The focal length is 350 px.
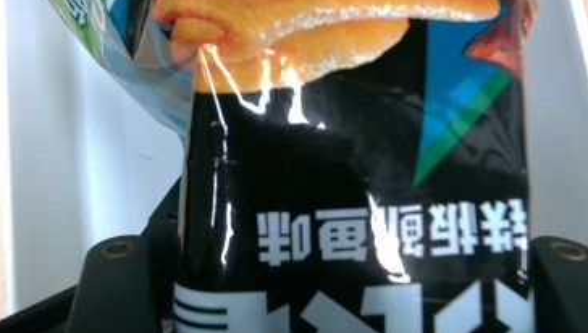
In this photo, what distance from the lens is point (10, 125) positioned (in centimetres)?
13.0

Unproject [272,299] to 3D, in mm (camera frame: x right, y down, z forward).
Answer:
(-4, 23, 60)

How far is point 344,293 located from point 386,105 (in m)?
0.033

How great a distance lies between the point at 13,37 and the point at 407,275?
165mm

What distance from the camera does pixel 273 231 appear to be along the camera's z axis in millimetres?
59

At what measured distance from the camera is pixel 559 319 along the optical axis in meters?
0.063

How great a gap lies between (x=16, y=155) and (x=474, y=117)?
0.154m

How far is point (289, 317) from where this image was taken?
6.0cm

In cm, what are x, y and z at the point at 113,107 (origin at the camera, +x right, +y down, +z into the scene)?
(-8.3, -2.7, 15.8)

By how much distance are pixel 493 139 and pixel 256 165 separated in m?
0.041

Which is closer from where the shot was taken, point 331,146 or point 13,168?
point 331,146

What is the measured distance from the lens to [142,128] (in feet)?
0.527

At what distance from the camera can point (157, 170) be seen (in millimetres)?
161

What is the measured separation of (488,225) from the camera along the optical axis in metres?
0.061

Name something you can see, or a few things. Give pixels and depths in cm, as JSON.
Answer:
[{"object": "snack bag", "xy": [349, 209], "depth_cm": 6.0}, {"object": "white bin", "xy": [107, 167], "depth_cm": 15.5}]

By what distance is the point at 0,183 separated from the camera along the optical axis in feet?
0.478

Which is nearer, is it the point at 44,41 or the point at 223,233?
the point at 223,233
